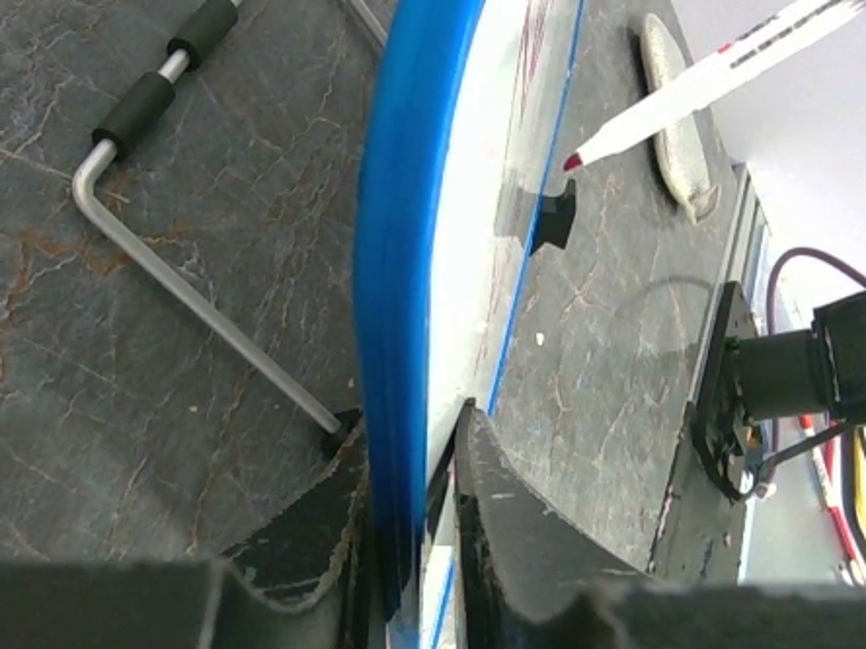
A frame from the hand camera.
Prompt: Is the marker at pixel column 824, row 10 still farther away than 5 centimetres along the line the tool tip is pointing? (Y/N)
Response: Y.

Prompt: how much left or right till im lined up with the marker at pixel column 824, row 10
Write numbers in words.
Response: Nine centimetres to the right.

